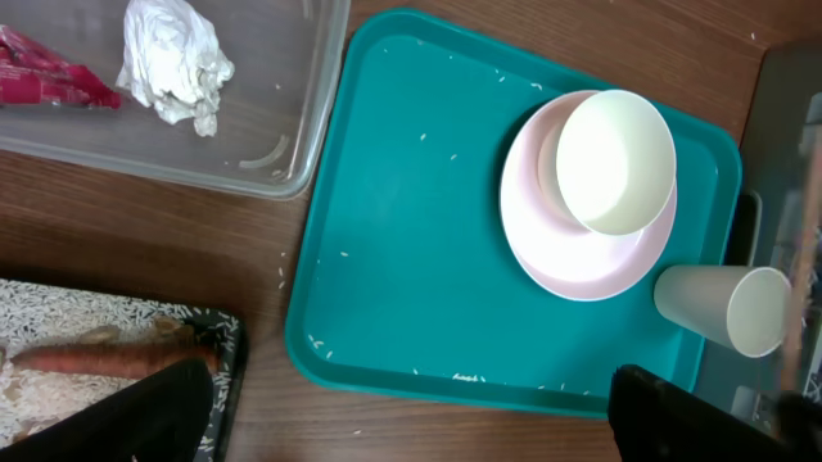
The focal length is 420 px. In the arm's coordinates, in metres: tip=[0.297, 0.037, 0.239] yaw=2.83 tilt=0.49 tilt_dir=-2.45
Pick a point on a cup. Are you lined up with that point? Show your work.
Cup: at (723, 300)
Where the gripper would land: (325, 259)
Offset right in the picture: about 0.315 m
Offset up in the picture: about -0.033 m
Picture right, in the arm's axes = (cos(yaw), sin(yaw)) = (cos(2.83), sin(2.83)) = (-0.952, 0.307)
Picture up, in the arm's axes = (-sin(yaw), cos(yaw)) = (-0.307, -0.952)
Move = offset right * picture right + offset up * picture up = 0.315 * (-0.952, 0.307) + (-0.033) * (-0.307, -0.952) = (-0.290, 0.128) m
Goal = tip + move = (0.297, 0.037) + (-0.290, 0.128) = (0.007, 0.165) m
Length of the move = sqrt((-0.290)^2 + 0.128^2) = 0.317 m
Lined up (within 0.02 m)? 0.317 >= 0.02, so no
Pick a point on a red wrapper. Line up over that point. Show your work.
Red wrapper: at (41, 81)
Where the gripper would land: (325, 259)
Offset right in the picture: about -0.171 m
Offset up in the picture: about 0.115 m
Picture right, in the arm's axes = (cos(yaw), sin(yaw)) = (cos(2.83), sin(2.83)) = (-0.952, 0.307)
Picture up, in the arm's axes = (-sin(yaw), cos(yaw)) = (-0.307, -0.952)
Move = offset right * picture right + offset up * picture up = -0.171 * (-0.952, 0.307) + 0.115 * (-0.307, -0.952) = (0.127, -0.162) m
Goal = tip + move = (0.297, 0.037) + (0.127, -0.162) = (0.424, -0.125) m
Length of the move = sqrt(0.127^2 + (-0.162)^2) = 0.206 m
Lined up to begin with (within 0.02 m)? 0.206 >= 0.02, so no
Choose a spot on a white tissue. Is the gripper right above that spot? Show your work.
White tissue: at (177, 68)
Where the gripper would land: (325, 259)
Offset right in the picture: about -0.094 m
Offset up in the picture: about 0.126 m
Picture right, in the arm's axes = (cos(yaw), sin(yaw)) = (cos(2.83), sin(2.83)) = (-0.952, 0.307)
Picture up, in the arm's axes = (-sin(yaw), cos(yaw)) = (-0.307, -0.952)
Move = offset right * picture right + offset up * picture up = -0.094 * (-0.952, 0.307) + 0.126 * (-0.307, -0.952) = (0.051, -0.149) m
Goal = tip + move = (0.297, 0.037) + (0.051, -0.149) = (0.348, -0.112) m
Length of the move = sqrt(0.051^2 + (-0.149)^2) = 0.157 m
Lined up (within 0.02 m)? 0.157 >= 0.02, so no
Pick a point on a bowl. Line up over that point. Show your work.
Bowl: at (614, 146)
Where the gripper would land: (325, 259)
Offset right in the picture: about 0.262 m
Offset up in the picture: about 0.100 m
Picture right, in the arm's axes = (cos(yaw), sin(yaw)) = (cos(2.83), sin(2.83)) = (-0.952, 0.307)
Picture up, in the arm's axes = (-sin(yaw), cos(yaw)) = (-0.307, -0.952)
Move = offset right * picture right + offset up * picture up = 0.262 * (-0.952, 0.307) + 0.100 * (-0.307, -0.952) = (-0.280, -0.015) m
Goal = tip + move = (0.297, 0.037) + (-0.280, -0.015) = (0.017, 0.022) m
Length of the move = sqrt((-0.280)^2 + (-0.015)^2) = 0.280 m
Lined up to begin with (within 0.02 m)? 0.280 >= 0.02, so no
